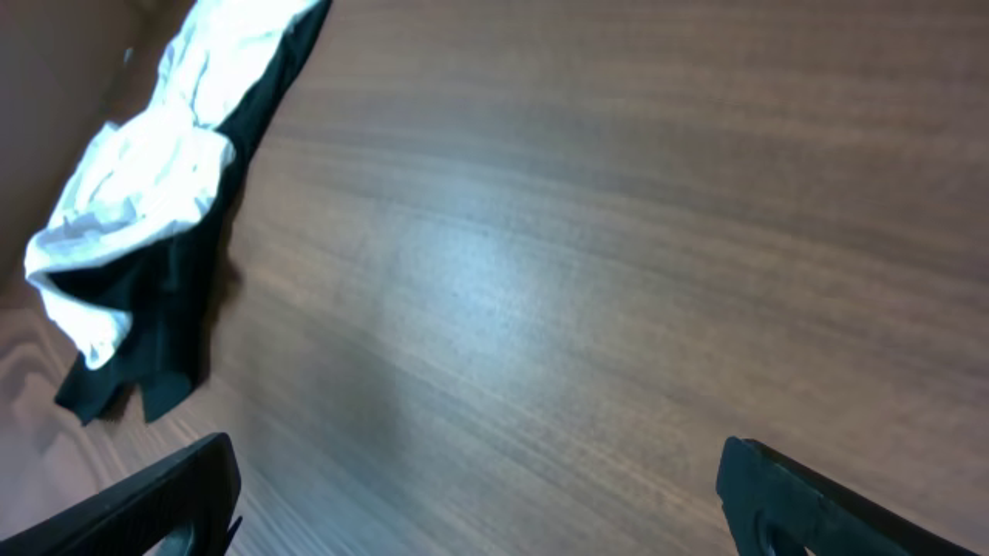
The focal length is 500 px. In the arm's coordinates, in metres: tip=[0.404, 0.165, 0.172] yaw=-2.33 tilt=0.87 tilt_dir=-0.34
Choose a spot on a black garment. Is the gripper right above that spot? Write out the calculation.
Black garment: at (152, 284)
Where the gripper would land: (647, 460)
Gap right in the picture ~ -0.395 m
Gap up in the picture ~ 0.136 m
Picture right, in the arm's axes = (cos(yaw), sin(yaw)) = (cos(-2.33), sin(-2.33)) = (-0.688, -0.725)
Picture up, in the arm's axes = (-sin(yaw), cos(yaw)) = (0.725, -0.688)
Move = gap right * picture right + gap up * picture up = -0.395 * (-0.688, -0.725) + 0.136 * (0.725, -0.688) = (0.370, 0.193) m
Goal = tip + move = (0.404, 0.165) + (0.370, 0.193) = (0.774, 0.358) m
Length of the move = sqrt(0.370**2 + 0.193**2) = 0.417 m
Lined up (within 0.02 m)? 0.417 >= 0.02, so no
